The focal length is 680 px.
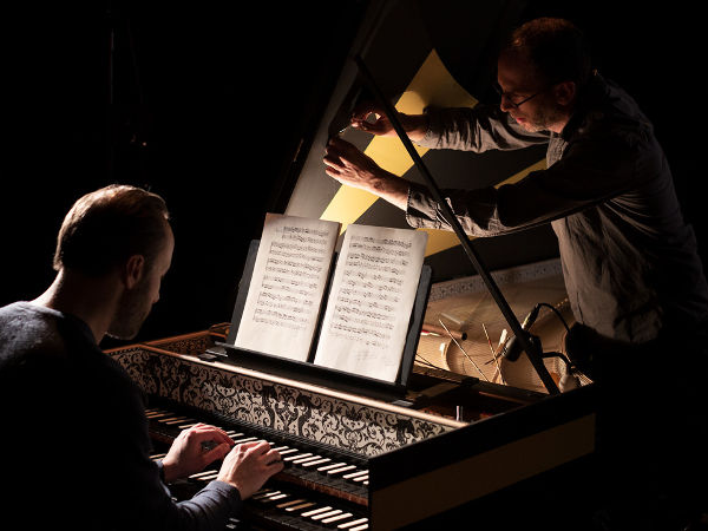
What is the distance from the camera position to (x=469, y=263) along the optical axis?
2983 mm

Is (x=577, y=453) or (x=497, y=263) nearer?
(x=577, y=453)

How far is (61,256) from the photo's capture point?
152cm

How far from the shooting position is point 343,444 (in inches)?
74.4

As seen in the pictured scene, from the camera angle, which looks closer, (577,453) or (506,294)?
(577,453)

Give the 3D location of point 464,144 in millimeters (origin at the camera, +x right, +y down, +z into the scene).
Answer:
(422, -464, 2608)

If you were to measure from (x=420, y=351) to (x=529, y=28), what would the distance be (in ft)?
4.30

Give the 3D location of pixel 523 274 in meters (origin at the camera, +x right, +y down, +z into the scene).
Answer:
(0.71, 0.04, 2.88)

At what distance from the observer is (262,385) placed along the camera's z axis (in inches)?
79.6

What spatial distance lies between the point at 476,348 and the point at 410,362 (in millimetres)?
1013

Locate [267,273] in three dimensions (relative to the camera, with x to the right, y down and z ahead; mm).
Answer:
(-279, 25, 2161)

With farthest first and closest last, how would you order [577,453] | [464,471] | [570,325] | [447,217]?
[570,325]
[447,217]
[577,453]
[464,471]

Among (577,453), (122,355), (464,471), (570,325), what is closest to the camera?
(464,471)

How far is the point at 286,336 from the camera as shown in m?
2.06

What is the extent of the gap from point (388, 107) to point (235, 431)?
3.65ft

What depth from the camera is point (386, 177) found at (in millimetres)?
2236

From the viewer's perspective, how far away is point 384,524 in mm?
1252

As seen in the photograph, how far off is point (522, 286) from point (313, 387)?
1.27 m

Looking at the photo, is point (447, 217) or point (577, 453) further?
point (447, 217)

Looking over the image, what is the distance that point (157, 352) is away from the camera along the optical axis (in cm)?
232

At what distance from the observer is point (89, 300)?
1477mm

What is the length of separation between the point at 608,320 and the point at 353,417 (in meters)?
0.96

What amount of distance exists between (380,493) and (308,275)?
95 cm
